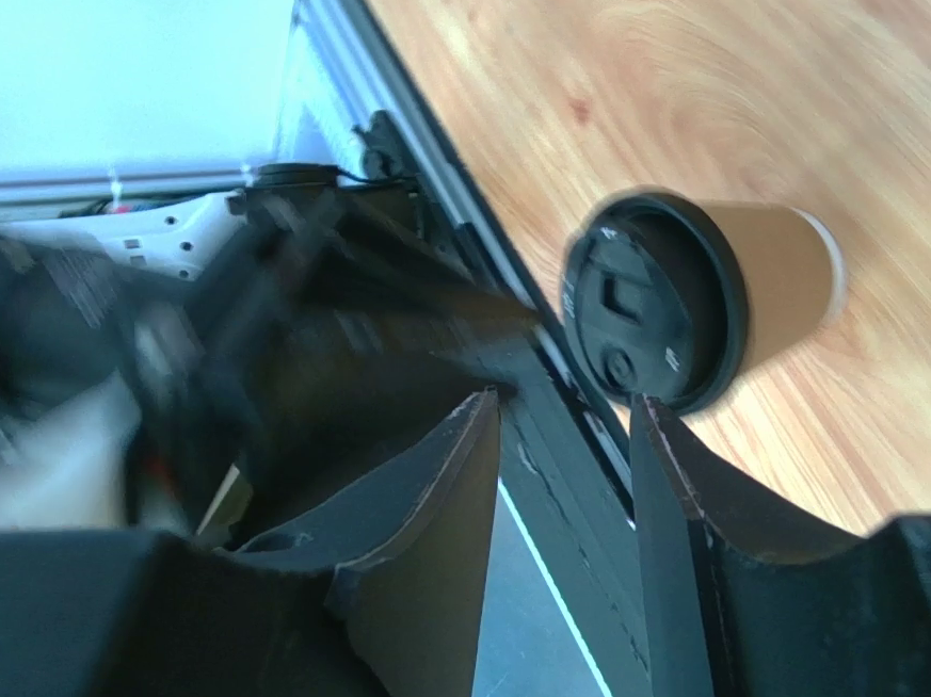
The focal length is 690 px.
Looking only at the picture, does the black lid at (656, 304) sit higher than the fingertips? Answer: yes
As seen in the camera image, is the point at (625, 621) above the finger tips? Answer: no
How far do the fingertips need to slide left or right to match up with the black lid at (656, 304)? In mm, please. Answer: 32 to the right
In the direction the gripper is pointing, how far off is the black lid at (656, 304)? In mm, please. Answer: 76
